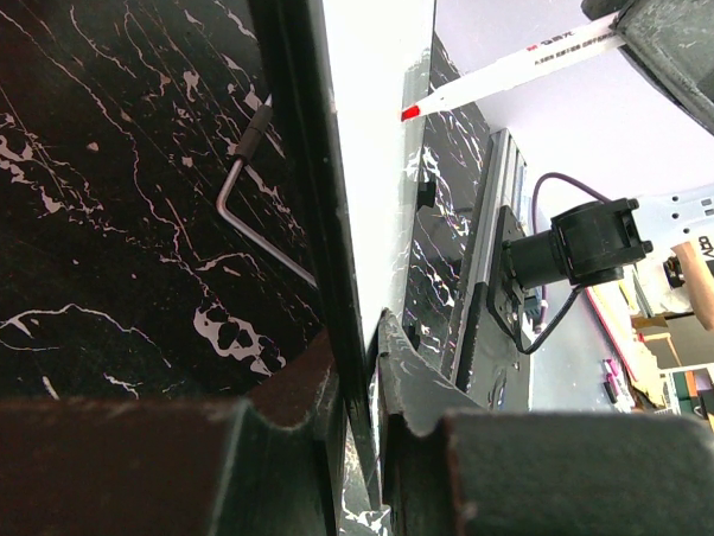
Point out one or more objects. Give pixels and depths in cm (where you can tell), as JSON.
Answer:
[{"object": "bent metal rod", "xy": [225, 195], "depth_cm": 26.8}, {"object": "board", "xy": [376, 120]}]

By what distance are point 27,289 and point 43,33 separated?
0.12 m

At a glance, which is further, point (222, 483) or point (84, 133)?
point (84, 133)

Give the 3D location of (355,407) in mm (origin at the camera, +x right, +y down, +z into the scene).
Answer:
(0, 32, 105)

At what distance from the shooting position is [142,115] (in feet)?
0.79

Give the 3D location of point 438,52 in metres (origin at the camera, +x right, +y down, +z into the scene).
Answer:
(0.113, -0.299, 0.635)

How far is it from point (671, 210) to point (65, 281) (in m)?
0.51

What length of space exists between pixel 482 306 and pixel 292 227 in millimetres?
246

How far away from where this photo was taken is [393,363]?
10.6 centimetres

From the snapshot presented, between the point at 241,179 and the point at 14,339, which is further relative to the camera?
the point at 241,179

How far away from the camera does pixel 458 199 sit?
53.5cm

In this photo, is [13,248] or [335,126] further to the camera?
[13,248]

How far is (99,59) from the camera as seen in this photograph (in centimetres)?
23.1

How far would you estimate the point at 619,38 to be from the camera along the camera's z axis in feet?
0.47

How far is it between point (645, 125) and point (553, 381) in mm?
434

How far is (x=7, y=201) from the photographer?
18.3 cm

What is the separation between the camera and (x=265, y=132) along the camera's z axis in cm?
30.8

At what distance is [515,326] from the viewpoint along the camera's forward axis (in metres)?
0.53
